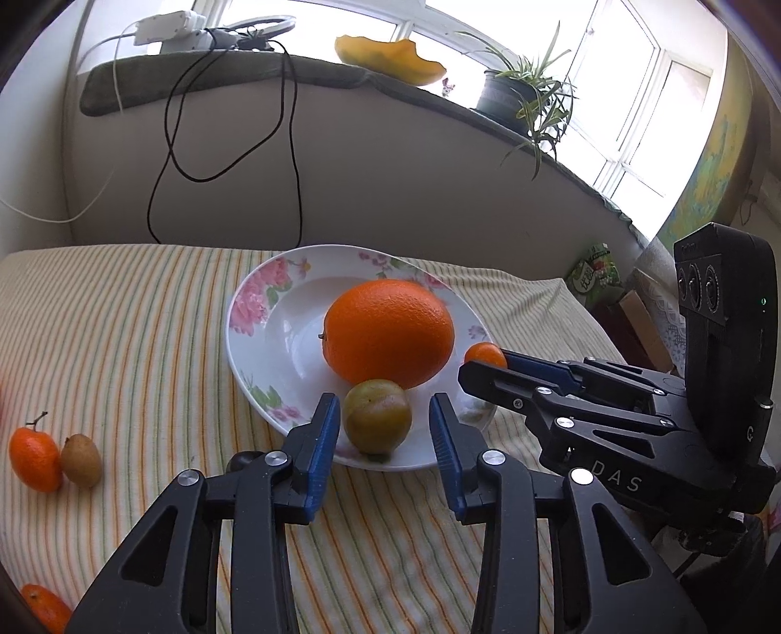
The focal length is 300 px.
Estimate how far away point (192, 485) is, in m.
0.060
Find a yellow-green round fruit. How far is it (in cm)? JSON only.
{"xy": [375, 410], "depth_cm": 12.2}
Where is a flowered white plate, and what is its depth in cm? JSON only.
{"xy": [280, 305], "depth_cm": 19.3}
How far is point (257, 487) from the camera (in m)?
0.064
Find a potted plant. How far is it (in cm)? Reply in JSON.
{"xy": [522, 97], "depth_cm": 30.9}
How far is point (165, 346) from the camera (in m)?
0.156
